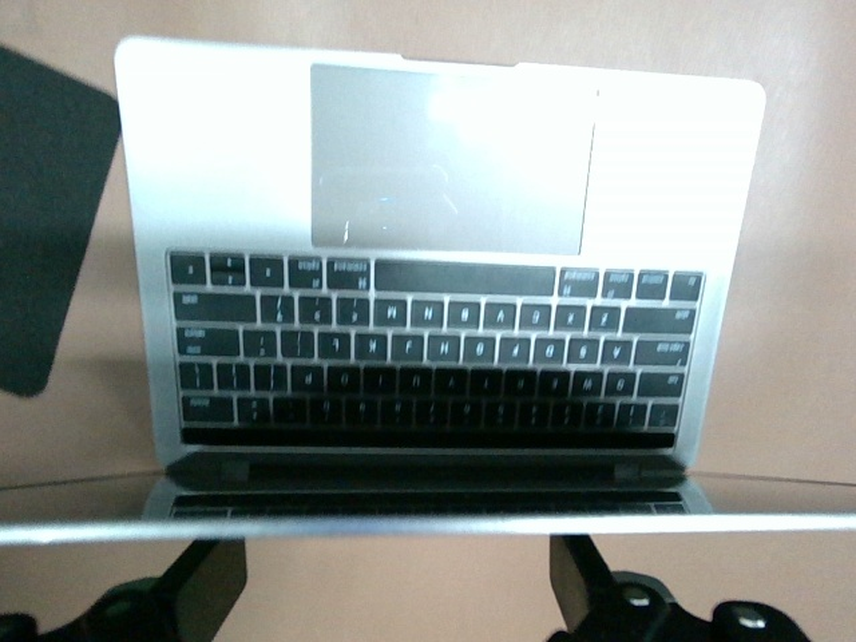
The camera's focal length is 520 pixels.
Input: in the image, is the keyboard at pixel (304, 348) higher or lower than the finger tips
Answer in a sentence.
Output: The keyboard at pixel (304, 348) is higher in the image.
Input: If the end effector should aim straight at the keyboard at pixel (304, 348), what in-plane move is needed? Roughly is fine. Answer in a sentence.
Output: Relative to where the gripper currently aims, the keyboard at pixel (304, 348) lies 0.06 meters left and 0.04 meters up.
